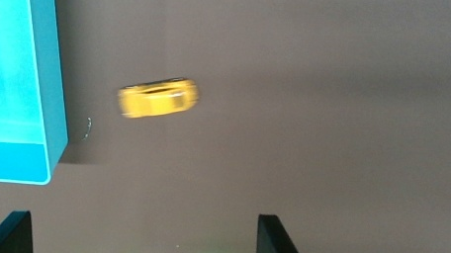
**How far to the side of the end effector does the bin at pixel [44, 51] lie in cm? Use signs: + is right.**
-15.7

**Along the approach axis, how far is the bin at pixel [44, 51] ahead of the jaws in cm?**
35.2

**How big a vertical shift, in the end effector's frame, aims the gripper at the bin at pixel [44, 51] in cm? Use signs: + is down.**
-8.4

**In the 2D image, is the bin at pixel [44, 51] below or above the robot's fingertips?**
above

